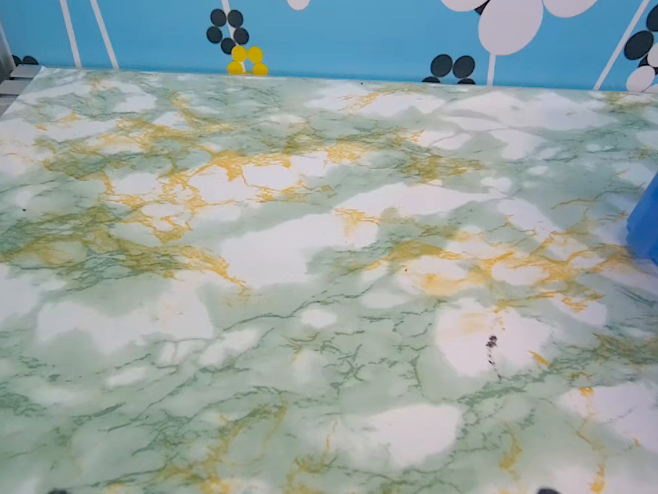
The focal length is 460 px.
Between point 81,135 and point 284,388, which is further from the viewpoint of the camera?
point 81,135

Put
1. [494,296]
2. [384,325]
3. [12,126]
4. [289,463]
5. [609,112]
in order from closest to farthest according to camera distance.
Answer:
[289,463], [384,325], [494,296], [12,126], [609,112]

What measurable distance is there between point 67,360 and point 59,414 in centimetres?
2.5

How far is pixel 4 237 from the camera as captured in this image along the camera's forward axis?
0.246m

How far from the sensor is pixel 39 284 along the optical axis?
0.228 m

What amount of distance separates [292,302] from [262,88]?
0.216 m

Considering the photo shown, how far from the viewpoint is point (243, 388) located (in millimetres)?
204

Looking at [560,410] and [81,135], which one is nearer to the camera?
[560,410]

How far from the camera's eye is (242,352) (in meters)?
0.216

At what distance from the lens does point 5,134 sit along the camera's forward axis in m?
0.311

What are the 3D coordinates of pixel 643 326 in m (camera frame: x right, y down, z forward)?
(0.159, 0.039, 0.254)

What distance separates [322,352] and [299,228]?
8.0 cm

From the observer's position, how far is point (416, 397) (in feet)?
0.694

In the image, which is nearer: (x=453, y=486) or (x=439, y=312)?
(x=453, y=486)

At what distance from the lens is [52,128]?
321 mm

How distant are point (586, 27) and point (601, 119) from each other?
3.97 inches

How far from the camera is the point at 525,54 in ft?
1.495

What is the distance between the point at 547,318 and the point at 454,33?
286 mm

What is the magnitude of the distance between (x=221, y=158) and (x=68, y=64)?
224 millimetres

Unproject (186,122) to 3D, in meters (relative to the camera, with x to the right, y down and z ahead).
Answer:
(-0.108, -0.088, 0.342)

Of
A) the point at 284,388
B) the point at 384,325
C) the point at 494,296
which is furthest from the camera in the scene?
the point at 494,296

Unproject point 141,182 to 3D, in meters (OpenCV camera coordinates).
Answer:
(-0.122, -0.039, 0.289)

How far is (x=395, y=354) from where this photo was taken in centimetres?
22.6
